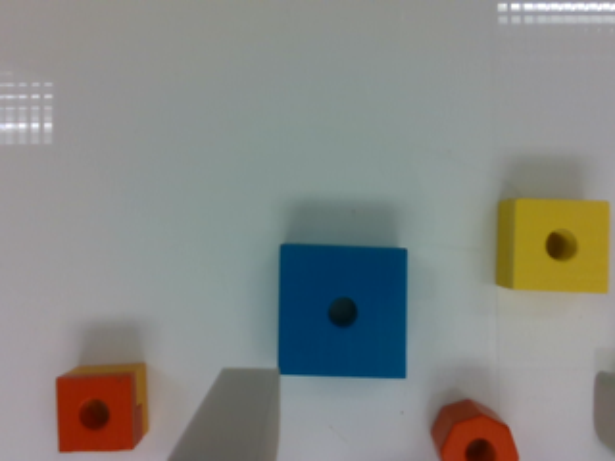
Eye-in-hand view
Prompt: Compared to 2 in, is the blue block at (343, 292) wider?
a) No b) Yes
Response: b

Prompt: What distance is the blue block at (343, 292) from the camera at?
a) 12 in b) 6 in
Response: a

